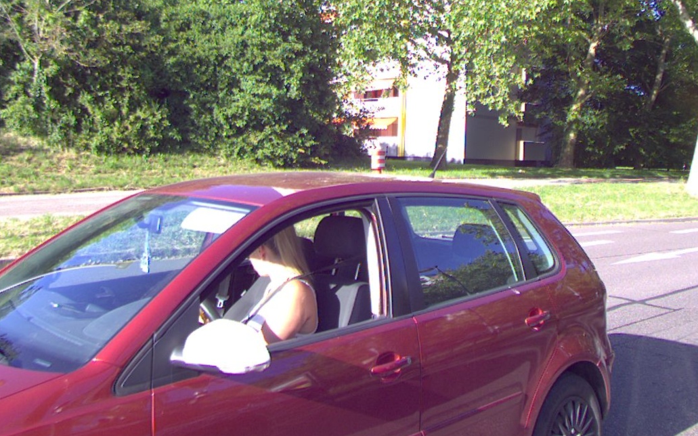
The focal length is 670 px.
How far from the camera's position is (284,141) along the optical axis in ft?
72.7

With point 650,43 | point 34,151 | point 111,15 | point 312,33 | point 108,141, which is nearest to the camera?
point 34,151

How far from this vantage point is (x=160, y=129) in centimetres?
2044

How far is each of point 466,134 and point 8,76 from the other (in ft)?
104

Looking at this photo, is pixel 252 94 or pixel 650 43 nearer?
pixel 252 94

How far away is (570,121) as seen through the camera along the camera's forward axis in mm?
36196

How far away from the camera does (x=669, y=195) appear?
2125cm

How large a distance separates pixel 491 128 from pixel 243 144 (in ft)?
94.6

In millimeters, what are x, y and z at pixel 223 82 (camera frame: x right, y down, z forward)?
(-4176, -4309, 21800)

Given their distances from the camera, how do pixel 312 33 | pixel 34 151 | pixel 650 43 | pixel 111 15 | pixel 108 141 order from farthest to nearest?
1. pixel 650 43
2. pixel 312 33
3. pixel 111 15
4. pixel 108 141
5. pixel 34 151

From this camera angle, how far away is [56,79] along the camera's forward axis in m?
19.5

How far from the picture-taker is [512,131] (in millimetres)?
49420

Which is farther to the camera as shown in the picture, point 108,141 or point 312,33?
point 312,33

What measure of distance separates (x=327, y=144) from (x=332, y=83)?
2162mm

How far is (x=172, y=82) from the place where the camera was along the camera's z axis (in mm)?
21467

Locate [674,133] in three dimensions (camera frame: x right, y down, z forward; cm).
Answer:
(1875, -474, 3939)

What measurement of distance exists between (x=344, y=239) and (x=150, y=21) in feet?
66.4

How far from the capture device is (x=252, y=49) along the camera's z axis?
21978mm

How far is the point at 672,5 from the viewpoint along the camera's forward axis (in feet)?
90.0

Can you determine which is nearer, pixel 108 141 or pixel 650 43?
pixel 108 141

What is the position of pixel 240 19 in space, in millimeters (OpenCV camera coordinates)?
(-3668, -6390, 21984)

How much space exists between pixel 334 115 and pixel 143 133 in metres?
8.19

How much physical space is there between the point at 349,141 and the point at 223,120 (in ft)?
21.8
